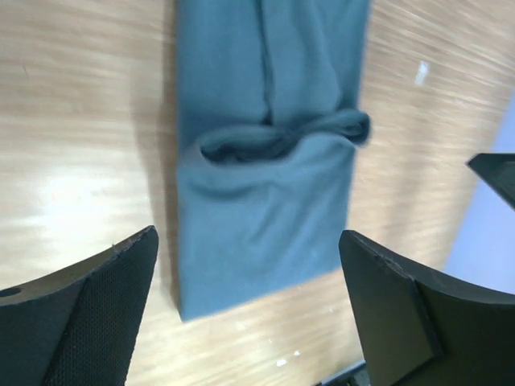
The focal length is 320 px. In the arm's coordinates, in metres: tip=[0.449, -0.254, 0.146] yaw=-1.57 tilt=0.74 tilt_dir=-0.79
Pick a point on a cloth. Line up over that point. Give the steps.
Cloth: at (272, 126)
Going straight down, the gripper lands at: (181, 180)
Gap right in the image ≈ 0.086 m
Gap up in the image ≈ 0.027 m
Image right, in the arm's axes = (cos(yaw), sin(yaw)) = (cos(-1.57), sin(-1.57)) = (0.001, -1.000)
Image up, in the arm's axes = (-sin(yaw), cos(yaw)) = (1.000, 0.001)
Move = gap right * image right + gap up * image up = 0.086 * (0.001, -1.000) + 0.027 * (1.000, 0.001) = (0.027, -0.086) m
New position = tip + move = (0.449, -0.254) + (0.027, -0.086) = (0.476, -0.340) m
Length of the move = sqrt(0.027^2 + (-0.086)^2) = 0.090 m
Lined up to begin with (within 0.02 m)? 0.090 >= 0.02, so no
